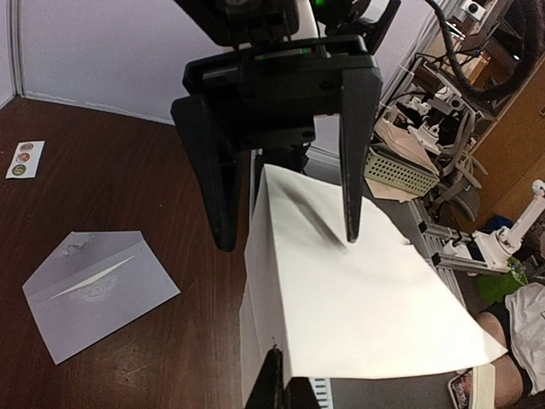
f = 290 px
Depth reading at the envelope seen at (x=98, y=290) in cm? about 35.2 centimeters
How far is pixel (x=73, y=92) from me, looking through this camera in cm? about 59.7 centimeters
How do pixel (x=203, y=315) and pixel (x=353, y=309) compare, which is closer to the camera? pixel (x=353, y=309)
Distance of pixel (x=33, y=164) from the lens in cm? about 42.4 centimeters
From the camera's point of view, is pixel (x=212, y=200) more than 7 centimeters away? yes
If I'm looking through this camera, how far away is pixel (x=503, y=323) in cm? about 69.6 centimeters
